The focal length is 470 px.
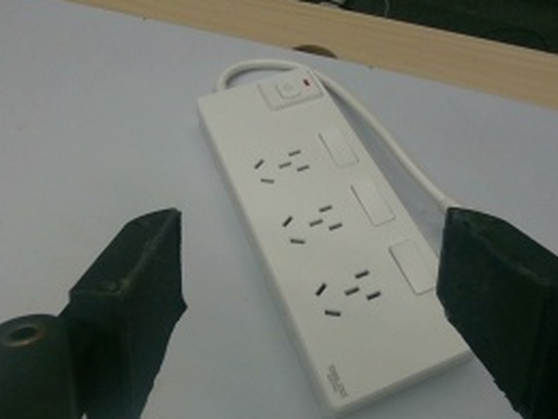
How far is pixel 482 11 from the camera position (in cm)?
135.5

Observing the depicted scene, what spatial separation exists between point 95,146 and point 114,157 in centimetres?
1.9

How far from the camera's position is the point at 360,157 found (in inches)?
11.15

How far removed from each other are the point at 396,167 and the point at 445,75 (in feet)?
0.44

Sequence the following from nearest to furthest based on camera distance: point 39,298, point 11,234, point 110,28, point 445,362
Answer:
1. point 445,362
2. point 39,298
3. point 11,234
4. point 110,28

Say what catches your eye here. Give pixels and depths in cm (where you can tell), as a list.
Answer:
- power strip (330, 236): 25.4 cm
- white cord (390, 140)

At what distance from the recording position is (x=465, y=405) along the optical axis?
9.10 inches

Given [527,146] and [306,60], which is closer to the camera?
[527,146]

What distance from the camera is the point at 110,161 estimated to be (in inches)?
12.43

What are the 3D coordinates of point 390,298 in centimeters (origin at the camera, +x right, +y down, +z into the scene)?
(5.6, 4.5, 23.5)

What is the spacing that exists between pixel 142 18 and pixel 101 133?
0.13 m

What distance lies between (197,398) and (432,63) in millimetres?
327

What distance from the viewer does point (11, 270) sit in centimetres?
27.1

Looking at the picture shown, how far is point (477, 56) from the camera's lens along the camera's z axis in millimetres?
405

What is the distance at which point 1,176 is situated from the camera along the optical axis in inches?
12.17

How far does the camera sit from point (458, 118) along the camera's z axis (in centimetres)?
33.5

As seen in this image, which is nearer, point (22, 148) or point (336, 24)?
point (22, 148)

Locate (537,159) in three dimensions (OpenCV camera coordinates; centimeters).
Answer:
(17.4, -3.4, 31.6)
